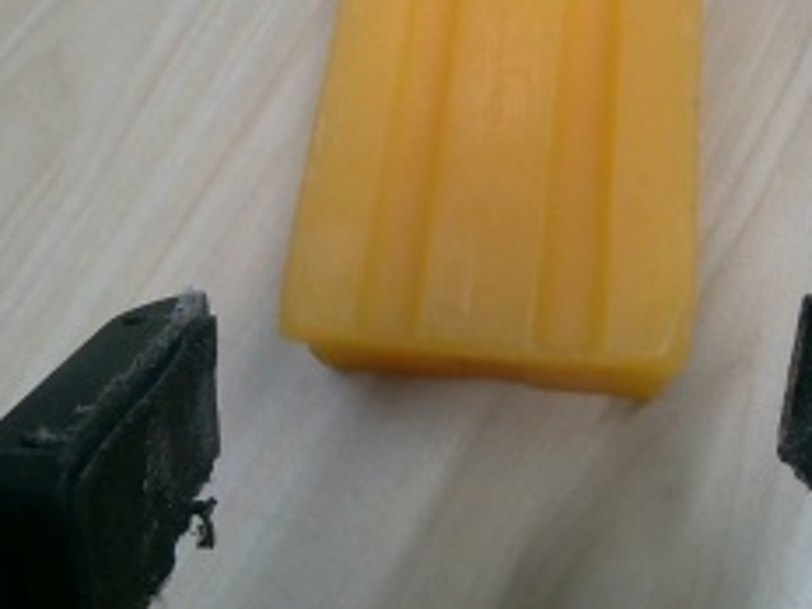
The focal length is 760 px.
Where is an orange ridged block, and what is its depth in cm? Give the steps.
Position in the image: (491, 246)
Edge pixels: (323, 100), (699, 136)
Size in pixels = sqrt((699 - 323)**2 + (136 - 100)**2) = 378 px
Physical size ~ 6.9 cm
Depth = focal length * physical size / size in pixels = 760 * 6.9 / 378 = 13.9 cm
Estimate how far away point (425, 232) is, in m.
0.134
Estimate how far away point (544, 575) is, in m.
0.143
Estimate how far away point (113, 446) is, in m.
0.070
